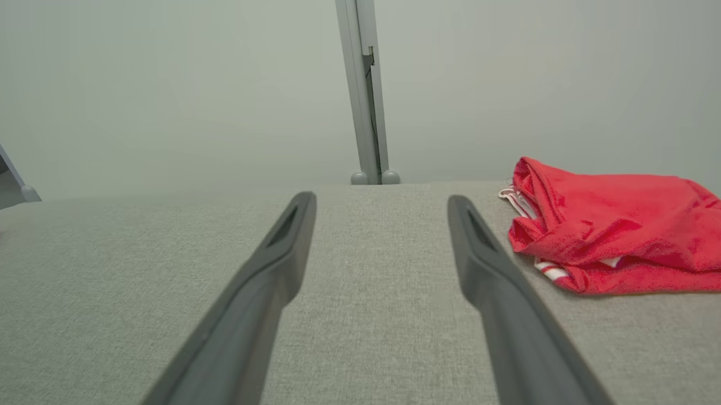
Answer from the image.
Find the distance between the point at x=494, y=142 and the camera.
Roughly 0.646 metres from the viewpoint.

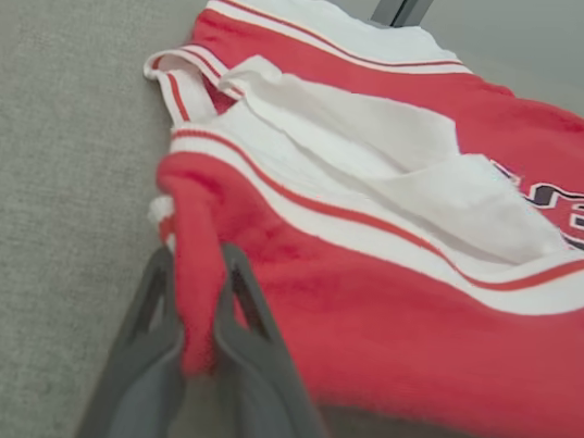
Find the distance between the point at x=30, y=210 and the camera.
Roughly 0.154 metres from the viewpoint.

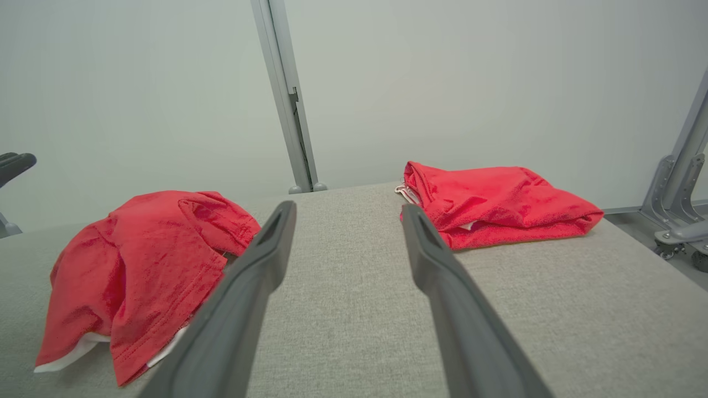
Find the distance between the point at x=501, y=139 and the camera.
Roughly 0.690 metres from the viewpoint.

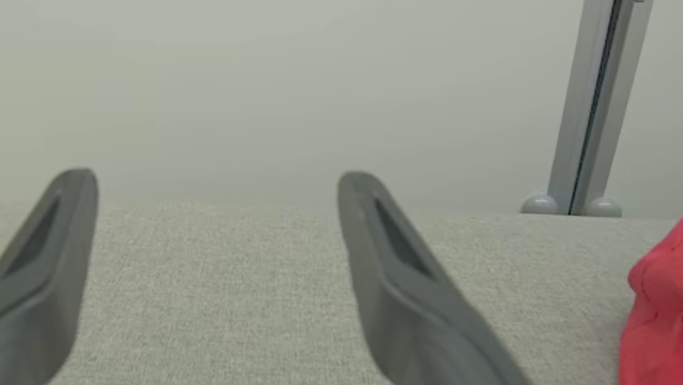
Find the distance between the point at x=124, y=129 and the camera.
Roughly 0.749 metres from the viewpoint.

